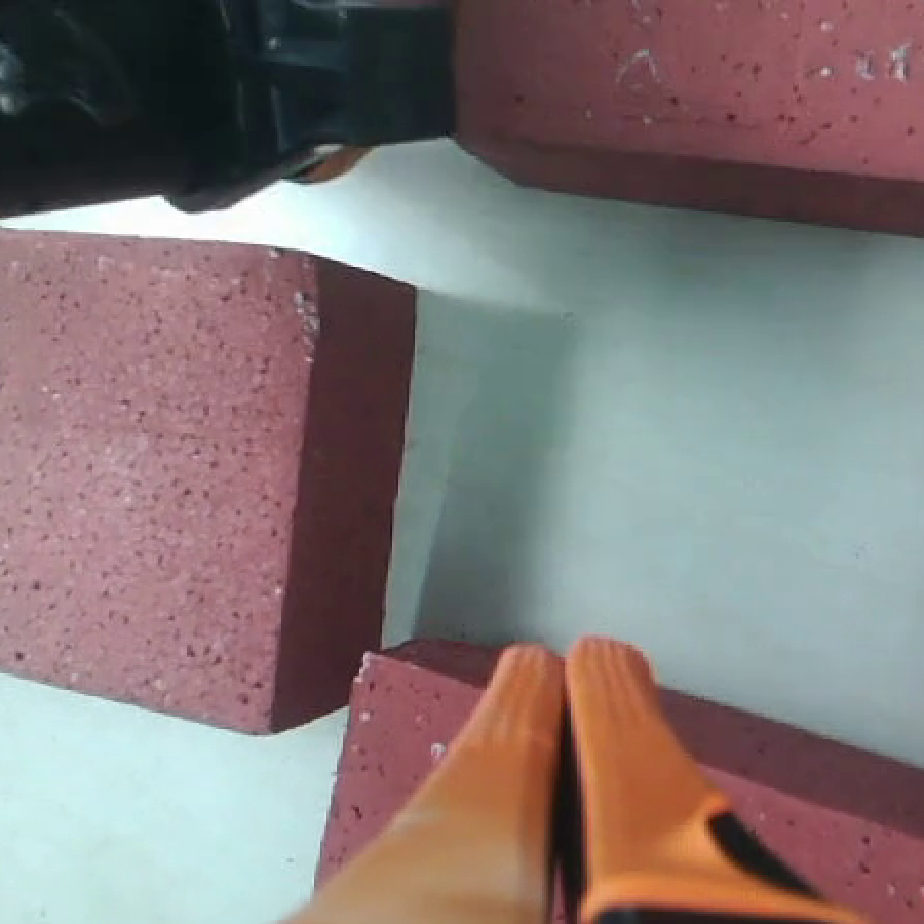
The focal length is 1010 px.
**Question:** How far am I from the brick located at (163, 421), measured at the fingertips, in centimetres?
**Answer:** Approx. 17.4 centimeters.

